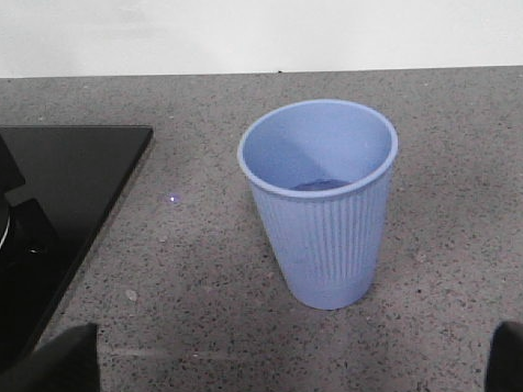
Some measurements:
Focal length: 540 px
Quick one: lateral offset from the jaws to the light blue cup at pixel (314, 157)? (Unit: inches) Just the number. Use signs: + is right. +0.4
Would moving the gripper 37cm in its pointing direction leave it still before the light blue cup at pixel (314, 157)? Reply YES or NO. NO
